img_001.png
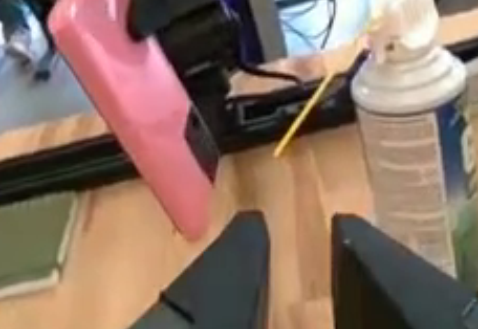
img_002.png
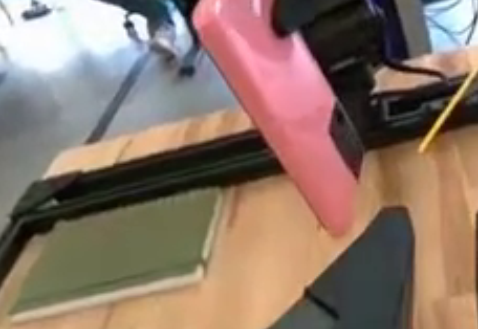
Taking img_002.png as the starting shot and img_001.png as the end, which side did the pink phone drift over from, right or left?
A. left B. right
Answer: B
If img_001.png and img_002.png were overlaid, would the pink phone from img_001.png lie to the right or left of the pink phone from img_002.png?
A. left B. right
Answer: A
